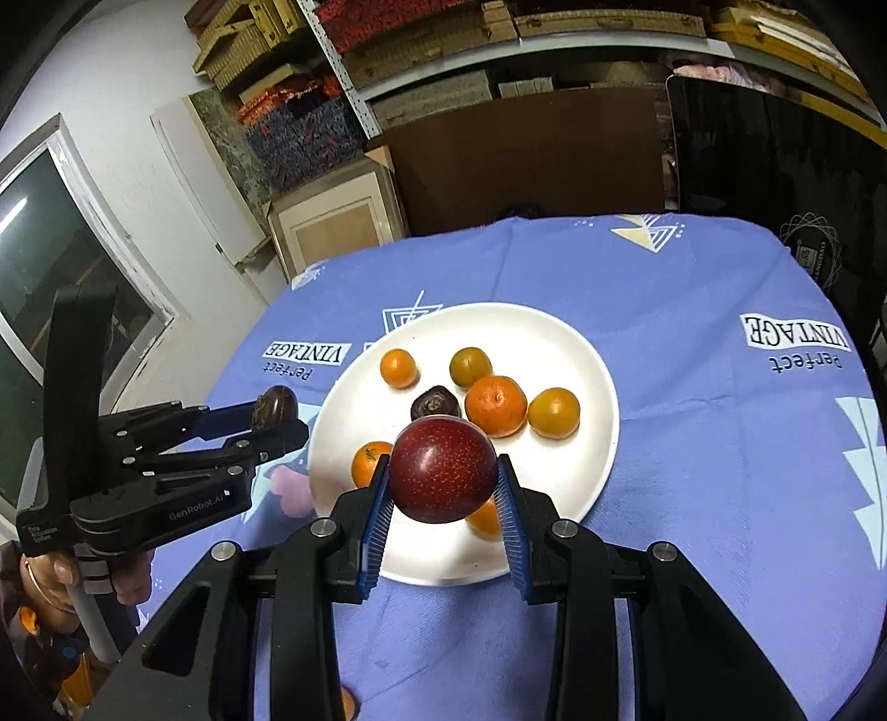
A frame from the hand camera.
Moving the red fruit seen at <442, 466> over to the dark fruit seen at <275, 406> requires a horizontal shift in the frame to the left.
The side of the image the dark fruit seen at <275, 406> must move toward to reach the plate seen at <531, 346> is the right.
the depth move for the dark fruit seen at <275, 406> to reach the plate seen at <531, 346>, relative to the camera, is farther
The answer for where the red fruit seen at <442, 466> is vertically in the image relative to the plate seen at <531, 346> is down.
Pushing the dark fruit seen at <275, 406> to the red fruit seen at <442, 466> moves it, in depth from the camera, closer
